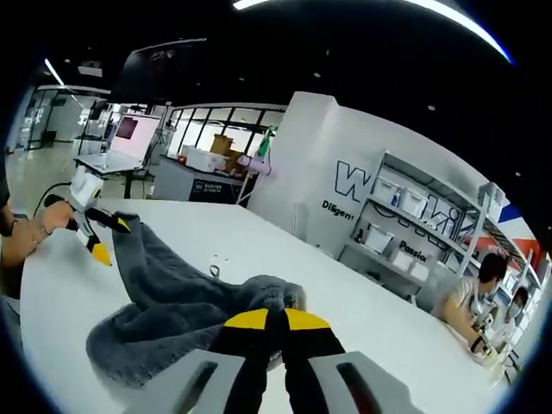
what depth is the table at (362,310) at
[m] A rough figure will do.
About 0.53 m
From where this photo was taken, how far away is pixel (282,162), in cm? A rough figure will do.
About 305 cm
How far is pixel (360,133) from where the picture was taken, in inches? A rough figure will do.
About 96 in
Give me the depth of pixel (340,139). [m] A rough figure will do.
About 2.62 m
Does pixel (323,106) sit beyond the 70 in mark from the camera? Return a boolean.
True
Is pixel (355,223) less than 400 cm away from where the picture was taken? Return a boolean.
True
